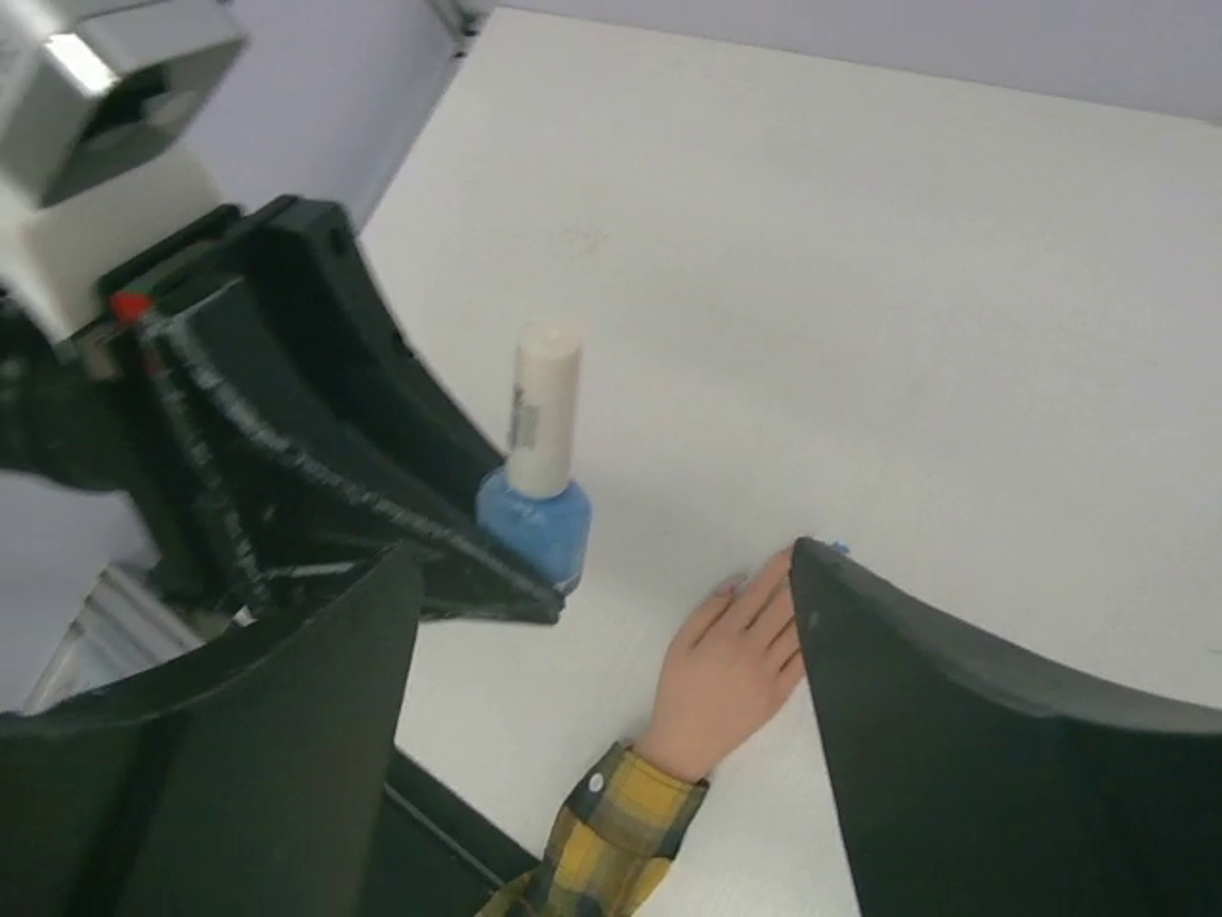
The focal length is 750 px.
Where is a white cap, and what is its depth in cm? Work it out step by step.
Pixel: (548, 348)
Opposite edges: (513, 408), (574, 413)
Apparent span = sqrt((574 - 513)^2 + (413 - 408)^2) = 61 px
Physical span ≈ 1.4 cm
Depth = focal length * physical span / apparent span = 750 * 1.4 / 61 = 17.2 cm
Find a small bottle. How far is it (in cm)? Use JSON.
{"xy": [531, 505], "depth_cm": 19.5}
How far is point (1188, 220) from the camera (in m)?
0.514
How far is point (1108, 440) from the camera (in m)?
0.495
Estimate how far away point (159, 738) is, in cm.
6.5
